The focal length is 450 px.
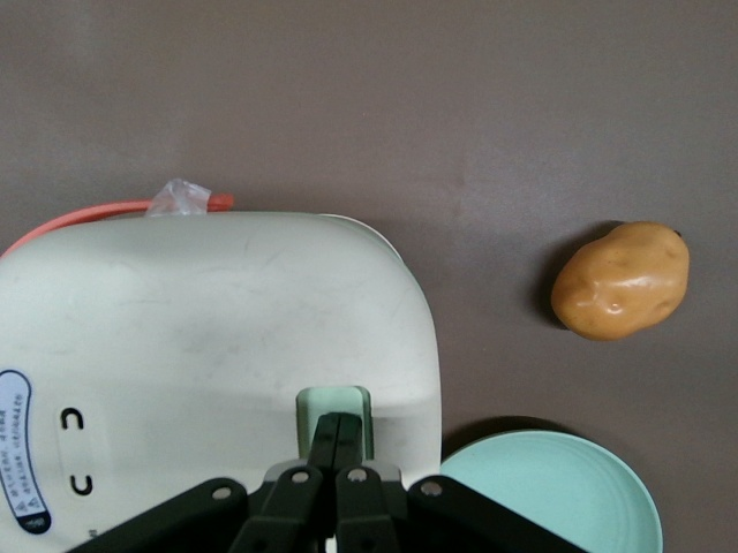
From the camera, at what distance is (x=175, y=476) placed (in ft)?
0.519

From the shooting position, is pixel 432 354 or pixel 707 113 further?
pixel 707 113

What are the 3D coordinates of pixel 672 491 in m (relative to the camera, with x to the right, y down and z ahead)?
(0.239, 0.172, 0.352)

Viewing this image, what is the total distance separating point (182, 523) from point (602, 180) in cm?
33.2

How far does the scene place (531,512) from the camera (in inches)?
13.81

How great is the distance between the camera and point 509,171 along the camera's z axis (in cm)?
32.2

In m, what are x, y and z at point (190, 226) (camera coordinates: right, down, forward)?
(-0.067, -0.019, 0.161)

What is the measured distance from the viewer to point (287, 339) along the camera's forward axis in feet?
0.492

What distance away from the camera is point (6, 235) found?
1.117ft

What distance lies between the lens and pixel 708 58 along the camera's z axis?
30.8 cm

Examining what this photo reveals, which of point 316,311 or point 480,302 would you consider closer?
point 316,311

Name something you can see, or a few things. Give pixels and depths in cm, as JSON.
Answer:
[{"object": "potato", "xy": [622, 280], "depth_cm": 27.5}, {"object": "pale green button", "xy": [336, 408], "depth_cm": 15.4}]

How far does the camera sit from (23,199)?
0.336 meters

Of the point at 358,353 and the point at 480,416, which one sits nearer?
the point at 358,353

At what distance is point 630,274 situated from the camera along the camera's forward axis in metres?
0.275

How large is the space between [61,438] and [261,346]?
81 mm

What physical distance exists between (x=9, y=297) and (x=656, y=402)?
1.331 feet

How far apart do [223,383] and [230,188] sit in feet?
0.702
